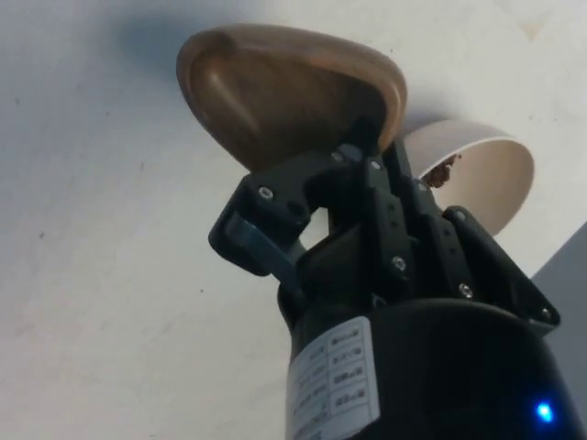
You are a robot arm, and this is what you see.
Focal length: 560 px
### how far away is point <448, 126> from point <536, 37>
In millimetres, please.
83

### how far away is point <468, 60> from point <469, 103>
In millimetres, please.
32

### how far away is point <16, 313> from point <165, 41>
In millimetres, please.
189

